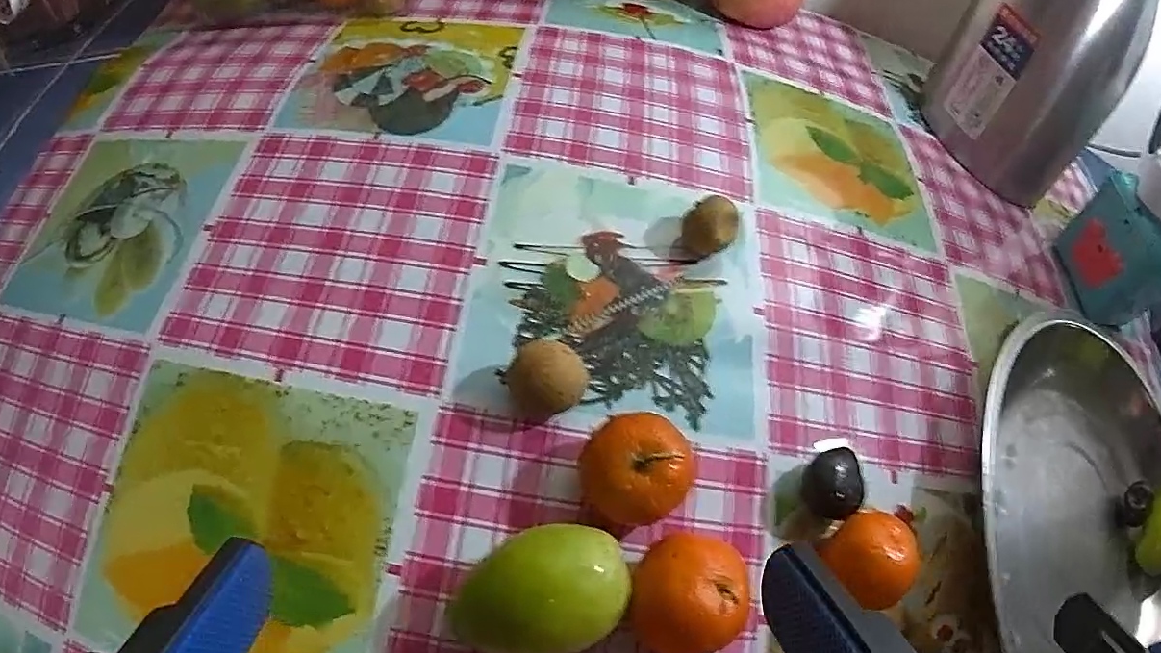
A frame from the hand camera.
- Cutting away the image from the bottom up, is the tangerine located at (638, 458) gone before the green apple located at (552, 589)?
1: no
2: yes
- 1: no
- When a scanner sweeps this picture from top to bottom, does it reach the tangerine located at (638, 458) later than the green apple?
1: no
2: yes
- 1: no
